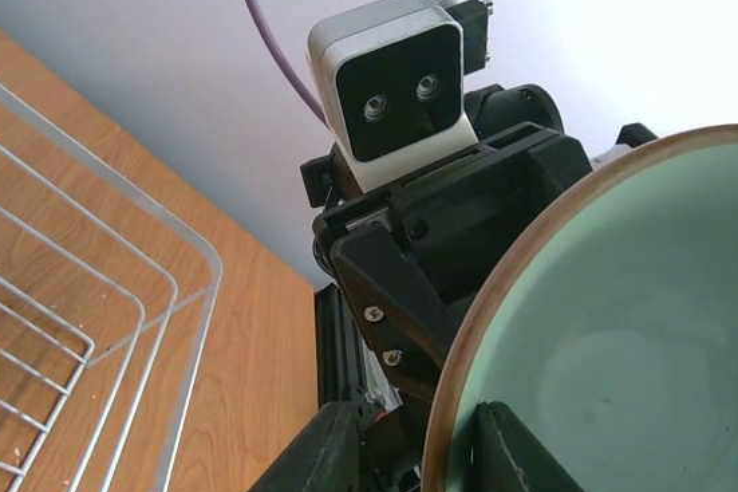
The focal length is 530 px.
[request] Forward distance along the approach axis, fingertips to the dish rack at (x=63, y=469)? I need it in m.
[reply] 0.148
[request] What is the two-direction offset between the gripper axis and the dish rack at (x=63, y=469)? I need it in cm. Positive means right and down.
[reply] [-20.5, 17.8]
